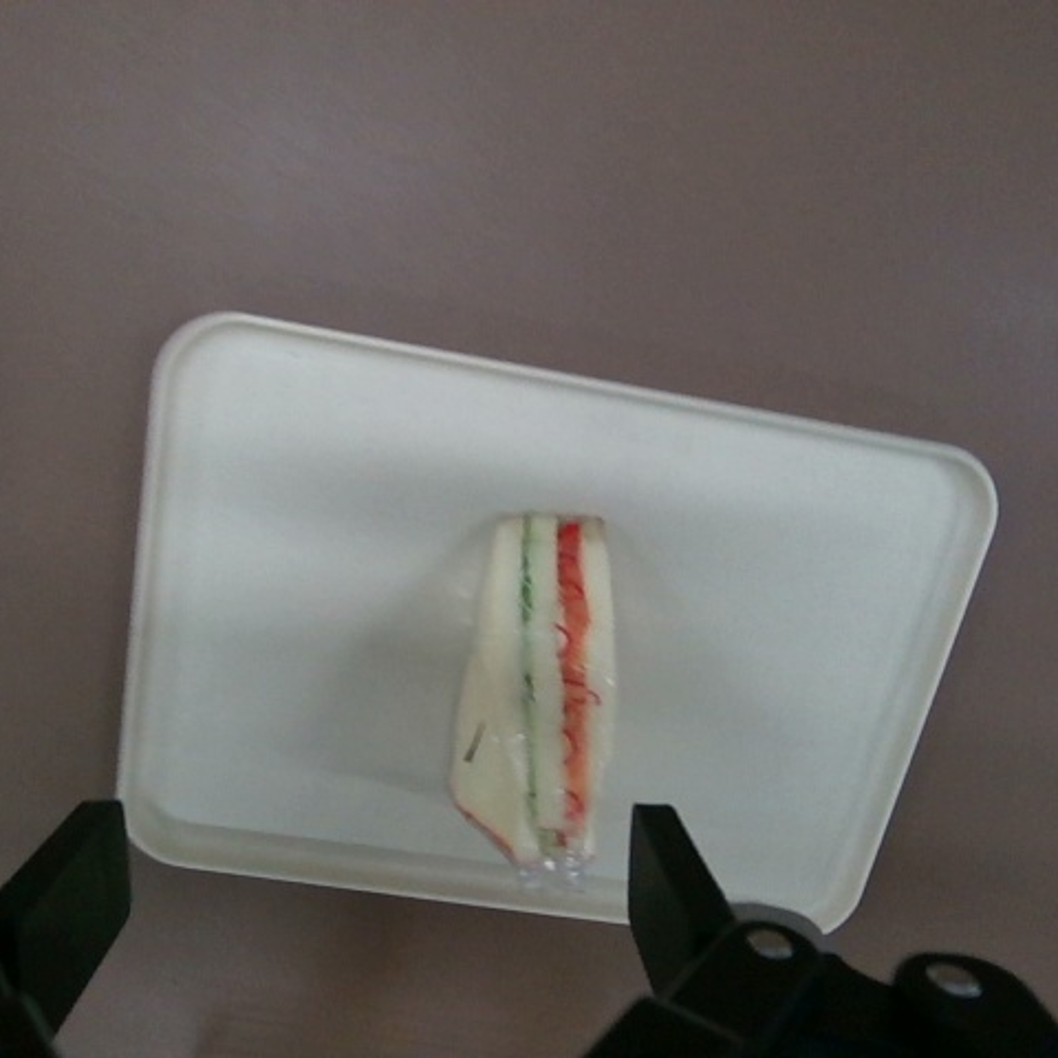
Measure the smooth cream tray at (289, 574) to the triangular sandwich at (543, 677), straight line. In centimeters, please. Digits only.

12

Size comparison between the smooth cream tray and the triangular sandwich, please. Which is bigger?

smooth cream tray

